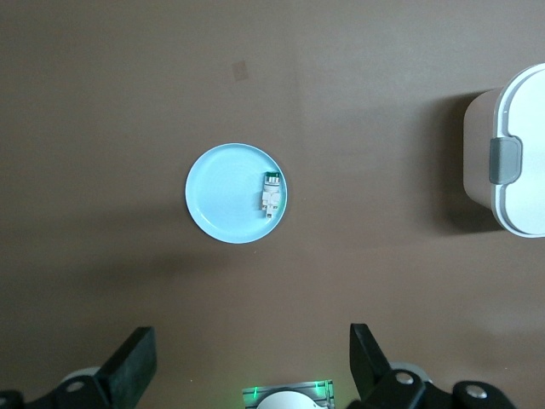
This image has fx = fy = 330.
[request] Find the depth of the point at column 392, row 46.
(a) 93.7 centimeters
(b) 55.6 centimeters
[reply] b
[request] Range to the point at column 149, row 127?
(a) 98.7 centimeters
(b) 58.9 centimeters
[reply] b
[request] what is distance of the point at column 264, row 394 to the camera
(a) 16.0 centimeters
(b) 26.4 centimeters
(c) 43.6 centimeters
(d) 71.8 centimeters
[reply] d
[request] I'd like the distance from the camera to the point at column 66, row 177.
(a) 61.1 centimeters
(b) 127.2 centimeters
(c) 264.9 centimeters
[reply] a
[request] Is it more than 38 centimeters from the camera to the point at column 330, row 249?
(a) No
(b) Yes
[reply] b
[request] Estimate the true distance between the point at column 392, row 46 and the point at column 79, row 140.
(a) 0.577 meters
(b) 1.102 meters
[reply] a
